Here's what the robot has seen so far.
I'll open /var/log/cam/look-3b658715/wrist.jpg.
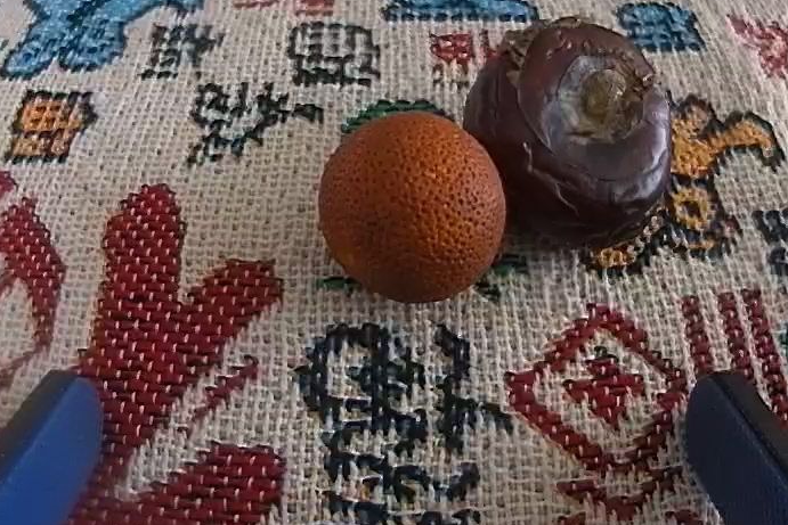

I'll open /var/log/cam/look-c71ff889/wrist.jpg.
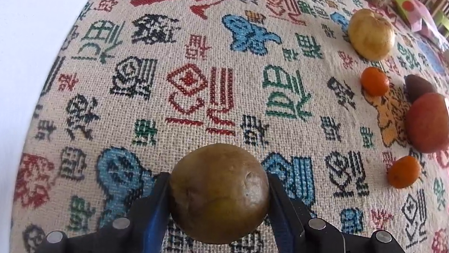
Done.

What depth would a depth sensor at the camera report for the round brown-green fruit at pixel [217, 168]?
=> The depth of the round brown-green fruit at pixel [217, 168] is 92 mm.
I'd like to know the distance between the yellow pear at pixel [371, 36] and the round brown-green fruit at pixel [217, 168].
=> The direct distance between the yellow pear at pixel [371, 36] and the round brown-green fruit at pixel [217, 168] works out to 241 mm.
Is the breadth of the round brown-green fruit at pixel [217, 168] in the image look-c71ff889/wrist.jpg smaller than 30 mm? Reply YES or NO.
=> NO.
